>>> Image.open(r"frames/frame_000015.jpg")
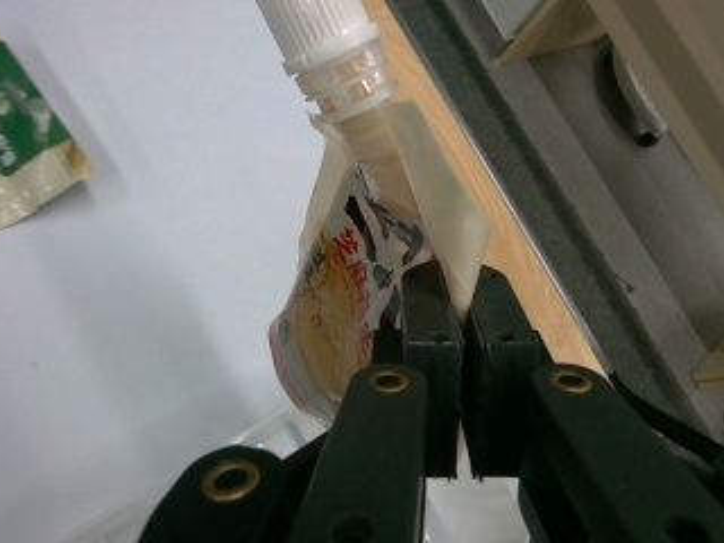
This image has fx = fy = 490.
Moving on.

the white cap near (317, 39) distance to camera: 88 mm
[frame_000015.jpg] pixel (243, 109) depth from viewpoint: 406 mm
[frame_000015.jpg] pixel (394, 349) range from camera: 88 mm
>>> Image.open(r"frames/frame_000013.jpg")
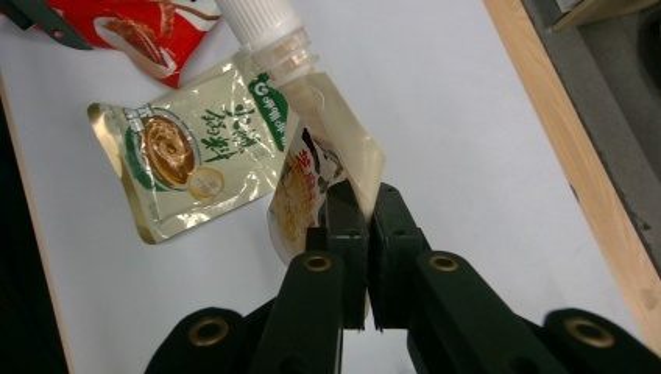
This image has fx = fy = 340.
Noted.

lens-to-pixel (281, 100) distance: 303 mm
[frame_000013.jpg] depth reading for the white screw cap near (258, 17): 85 mm
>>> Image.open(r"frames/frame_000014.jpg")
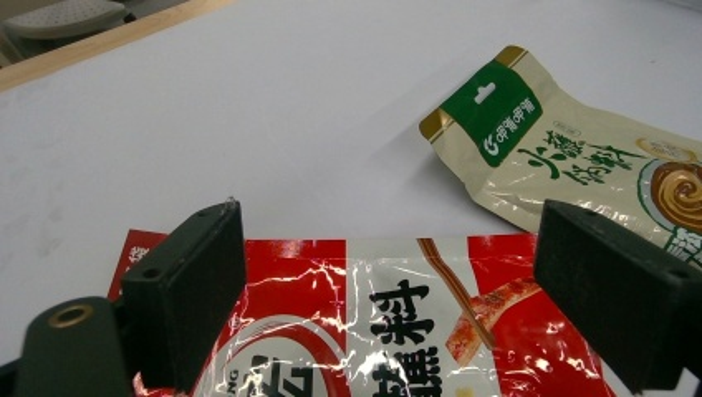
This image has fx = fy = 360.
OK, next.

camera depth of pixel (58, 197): 215 mm
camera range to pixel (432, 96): 258 mm
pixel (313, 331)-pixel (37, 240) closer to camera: pixel (313, 331)
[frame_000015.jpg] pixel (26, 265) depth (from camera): 313 mm
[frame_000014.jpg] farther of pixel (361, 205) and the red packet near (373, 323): pixel (361, 205)
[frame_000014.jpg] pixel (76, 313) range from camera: 62 mm
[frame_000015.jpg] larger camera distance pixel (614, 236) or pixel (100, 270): pixel (614, 236)
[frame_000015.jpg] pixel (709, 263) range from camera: 1591 mm
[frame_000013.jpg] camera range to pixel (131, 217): 266 mm
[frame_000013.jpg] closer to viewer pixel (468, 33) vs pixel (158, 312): pixel (158, 312)
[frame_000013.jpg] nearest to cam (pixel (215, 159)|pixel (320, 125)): pixel (320, 125)
